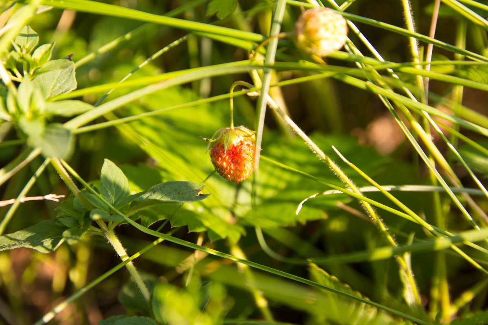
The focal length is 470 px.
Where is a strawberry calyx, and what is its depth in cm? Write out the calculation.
Pixel: (229, 136)
Edge pixels: (203, 139), (254, 131)
Apparent size = √((254 - 203)² + (139 - 131)²) = 52 px
Actual size ≈ 1.4 cm
Distance from the camera = focal length × actual size / apparent size = 470 × 1.4 / 52 = 12.7 cm
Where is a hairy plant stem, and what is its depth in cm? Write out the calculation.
Pixel: (103, 228)
Edge pixels: (53, 158), (150, 298)
Apparent size = √((150 - 53)² + (298 - 158)²) = 170 px
Actual size ≈ 4.0 cm
Distance from the camera = focal length × actual size / apparent size = 470 × 4.0 / 170 = 11.1 cm
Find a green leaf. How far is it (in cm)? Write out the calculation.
Pixel: (169, 194)
Edge pixels: (131, 204), (204, 186)
Apparent size = √((204 - 131)² + (204 - 186)²) = 75 px
Actual size ≈ 1.7 cm
Distance from the camera = focal length × actual size / apparent size = 470 × 1.7 / 75 = 10.7 cm
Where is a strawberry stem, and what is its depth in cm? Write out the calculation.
Pixel: (232, 99)
Edge pixels: (230, 128), (240, 81)
Apparent size = √((240 - 230)² + (128 - 81)²) = 48 px
Actual size ≈ 1.2 cm
Distance from the camera = focal length × actual size / apparent size = 470 × 1.2 / 48 = 11.8 cm
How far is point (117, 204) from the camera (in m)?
0.110
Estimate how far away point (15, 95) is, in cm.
9.0
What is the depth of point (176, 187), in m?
0.110
